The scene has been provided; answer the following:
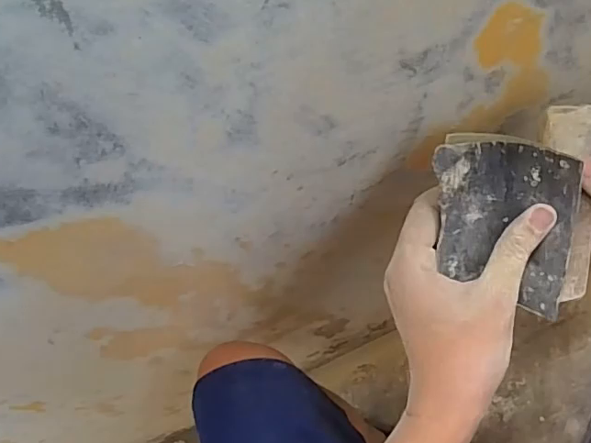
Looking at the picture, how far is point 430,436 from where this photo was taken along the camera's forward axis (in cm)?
29.0

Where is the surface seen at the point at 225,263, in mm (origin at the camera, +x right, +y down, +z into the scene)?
(-50, 29, 403)

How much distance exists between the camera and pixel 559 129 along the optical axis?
29.1 centimetres

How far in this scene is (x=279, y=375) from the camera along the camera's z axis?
41.6 cm

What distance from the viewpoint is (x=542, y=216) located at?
30.2cm

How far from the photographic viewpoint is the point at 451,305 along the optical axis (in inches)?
11.69

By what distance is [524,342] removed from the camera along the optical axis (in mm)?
836

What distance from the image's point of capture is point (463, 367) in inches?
11.25

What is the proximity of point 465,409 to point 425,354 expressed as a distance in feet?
0.12

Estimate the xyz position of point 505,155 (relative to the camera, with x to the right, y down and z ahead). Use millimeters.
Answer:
(120, -40, 311)

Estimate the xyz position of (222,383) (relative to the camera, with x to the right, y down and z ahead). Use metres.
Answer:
(-0.059, 0.119, 0.415)

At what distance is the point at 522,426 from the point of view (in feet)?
2.65

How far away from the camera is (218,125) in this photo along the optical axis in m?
0.26
